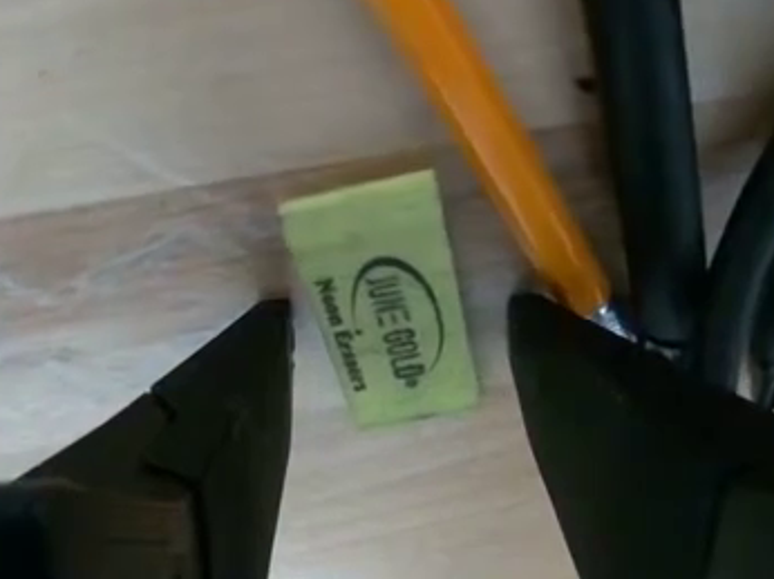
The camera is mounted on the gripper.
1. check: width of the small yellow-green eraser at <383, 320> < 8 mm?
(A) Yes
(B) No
(B)
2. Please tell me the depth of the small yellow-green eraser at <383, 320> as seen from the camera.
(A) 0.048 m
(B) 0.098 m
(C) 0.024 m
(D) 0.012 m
(B)
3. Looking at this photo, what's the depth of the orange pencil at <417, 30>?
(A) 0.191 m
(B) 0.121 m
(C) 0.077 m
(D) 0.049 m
(C)
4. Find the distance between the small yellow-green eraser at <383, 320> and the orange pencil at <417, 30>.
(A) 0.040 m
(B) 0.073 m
(A)
